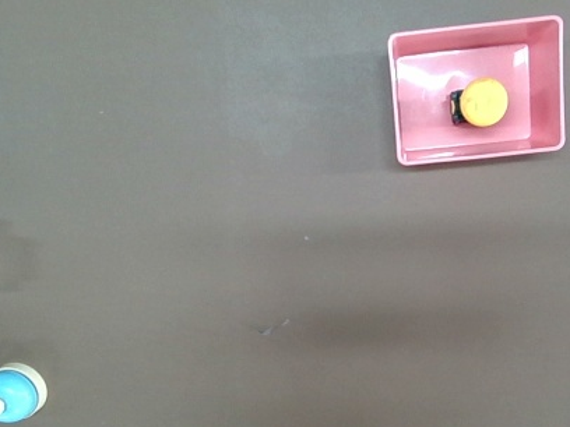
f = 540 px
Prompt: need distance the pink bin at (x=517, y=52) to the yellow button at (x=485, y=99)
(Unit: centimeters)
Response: The distance is about 10.5 centimeters.

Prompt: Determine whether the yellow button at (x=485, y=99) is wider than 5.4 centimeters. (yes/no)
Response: no

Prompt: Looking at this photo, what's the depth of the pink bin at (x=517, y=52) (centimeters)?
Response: Roughly 51.0 centimeters from the viewpoint.

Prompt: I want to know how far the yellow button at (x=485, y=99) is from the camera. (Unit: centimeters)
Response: 44.4 centimeters.

